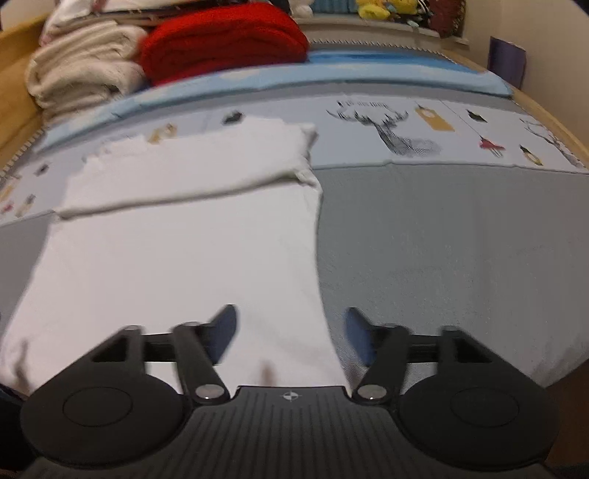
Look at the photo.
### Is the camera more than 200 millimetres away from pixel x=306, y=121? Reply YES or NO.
YES.

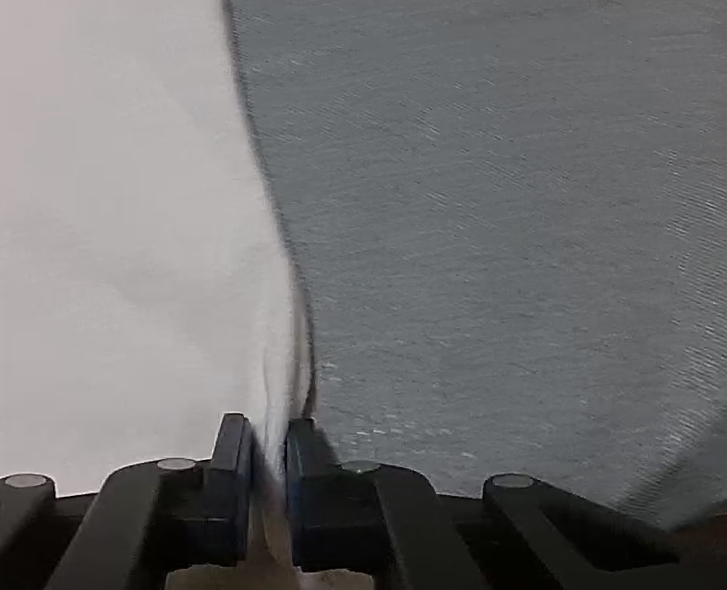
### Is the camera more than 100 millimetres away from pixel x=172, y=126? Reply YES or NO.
YES.

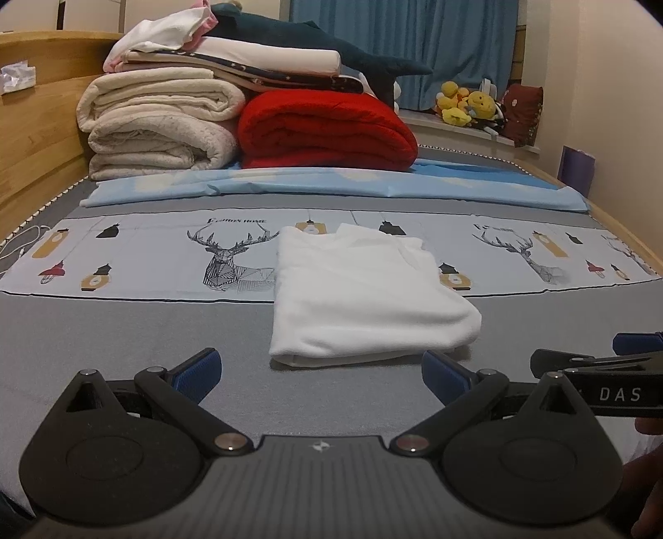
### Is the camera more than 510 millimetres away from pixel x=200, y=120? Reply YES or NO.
YES.

